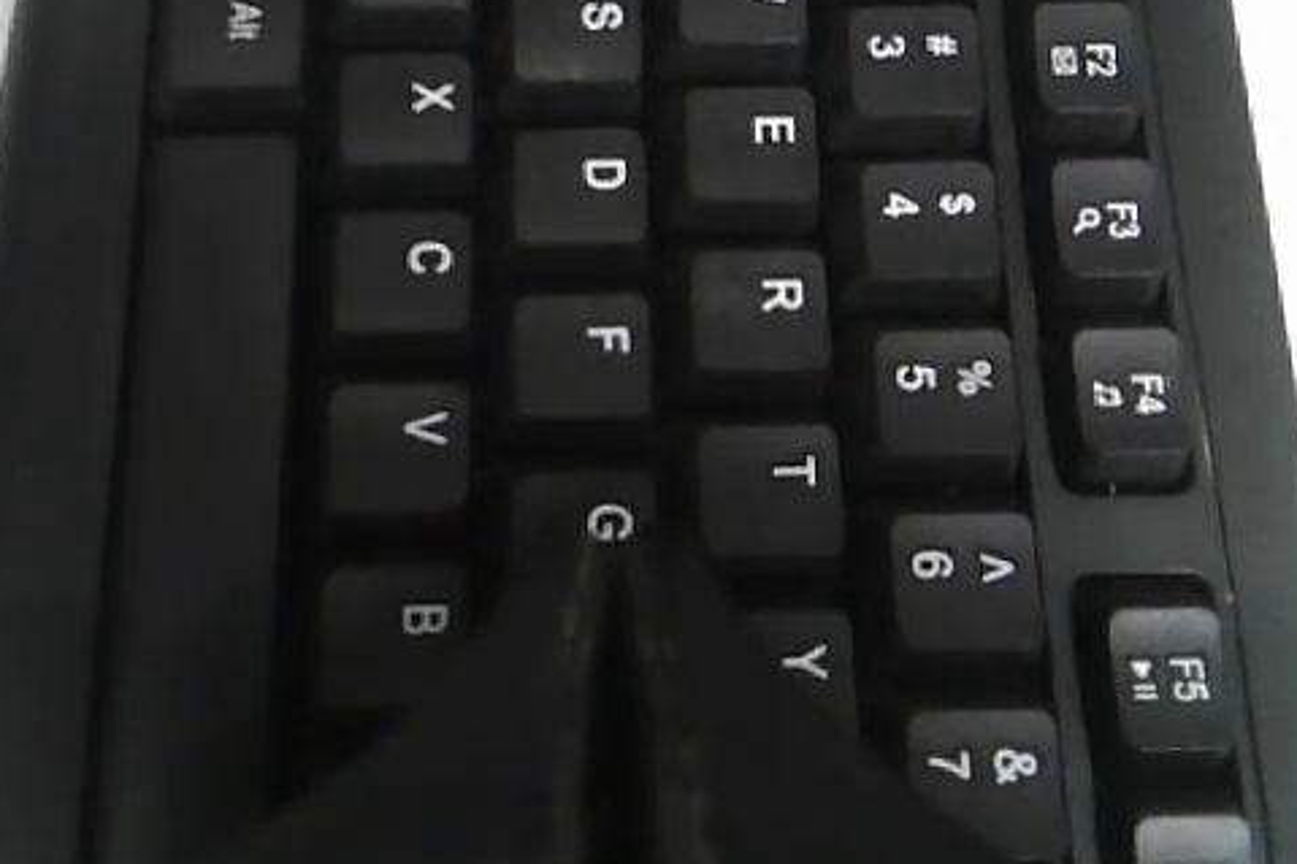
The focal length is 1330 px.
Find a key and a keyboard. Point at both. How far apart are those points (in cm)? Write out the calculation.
Key: at (231, 63), depth ≈ 14.9 cm
Keyboard: at (605, 131), depth ≈ 14.7 cm
Difference in the image plane ≈ 4.2 cm
Depth difference = 14.9 - 14.7 = 0.2 cm
Total distance = sqrt(difference in the image plane^2 + depth difference^2) = sqrt(4.2^2 + 0.2^2) = 4.2 cm
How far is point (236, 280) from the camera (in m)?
0.14
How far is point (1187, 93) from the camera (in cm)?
15.0
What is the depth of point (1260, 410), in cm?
14.1
